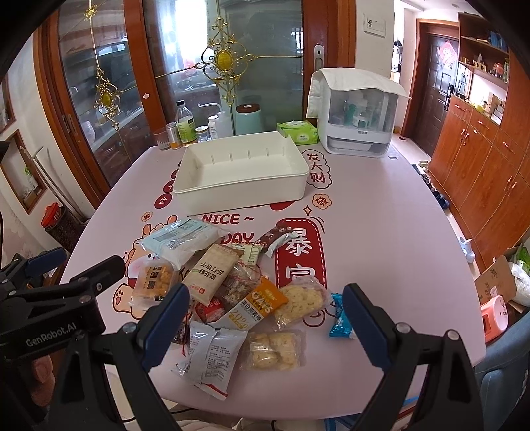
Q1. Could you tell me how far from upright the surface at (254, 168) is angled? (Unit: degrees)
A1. 88°

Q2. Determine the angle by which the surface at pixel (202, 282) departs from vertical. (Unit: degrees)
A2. 81°

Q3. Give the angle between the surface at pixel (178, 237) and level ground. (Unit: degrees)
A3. 29°

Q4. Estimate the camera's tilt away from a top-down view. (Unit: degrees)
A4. 43°

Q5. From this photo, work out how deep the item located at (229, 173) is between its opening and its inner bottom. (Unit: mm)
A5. 83 millimetres

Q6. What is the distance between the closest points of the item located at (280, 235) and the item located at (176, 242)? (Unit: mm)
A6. 63 millimetres

